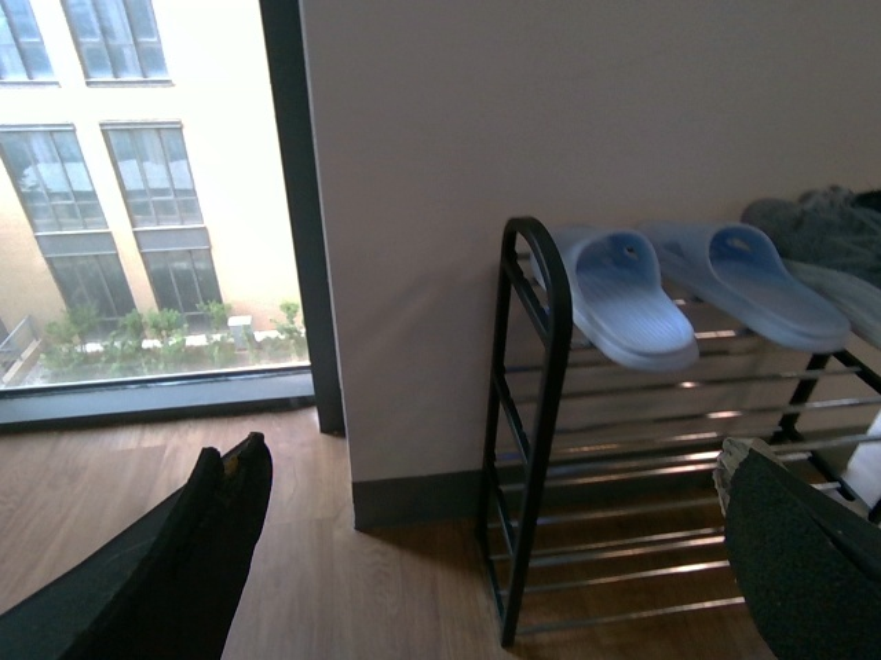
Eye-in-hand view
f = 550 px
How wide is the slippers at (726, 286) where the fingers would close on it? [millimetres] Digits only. 82
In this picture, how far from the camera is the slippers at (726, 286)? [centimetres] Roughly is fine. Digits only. 50
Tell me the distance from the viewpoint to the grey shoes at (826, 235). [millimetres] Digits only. 515
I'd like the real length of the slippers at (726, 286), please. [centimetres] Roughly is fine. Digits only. 20
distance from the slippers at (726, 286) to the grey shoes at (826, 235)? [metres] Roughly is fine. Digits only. 0.12
